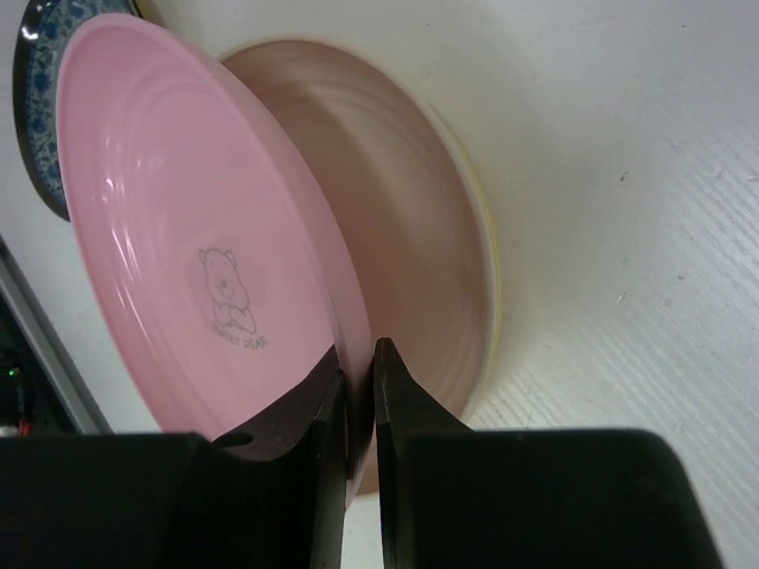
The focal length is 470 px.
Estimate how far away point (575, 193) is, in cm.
17.0
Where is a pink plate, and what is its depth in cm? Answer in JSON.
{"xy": [219, 267], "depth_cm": 18.4}
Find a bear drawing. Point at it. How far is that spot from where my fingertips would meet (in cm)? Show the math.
Where the fingertips would meet: pixel (365, 348), depth ≈ 14.9 cm
Bear drawing: pixel (228, 293), depth ≈ 18.6 cm
Forward = object depth - fingertip depth = 18.6 - 14.9 = 3.7 cm
Right of the fingertips ≈ -5.6 cm
Down from the fingertips ≈ -1.7 cm
Distance = √(forward² + right² + down²) = √(3.7² + (-5.6)² + (-1.7)²) = 6.9 cm
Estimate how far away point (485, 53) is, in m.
0.18
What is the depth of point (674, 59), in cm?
15.0
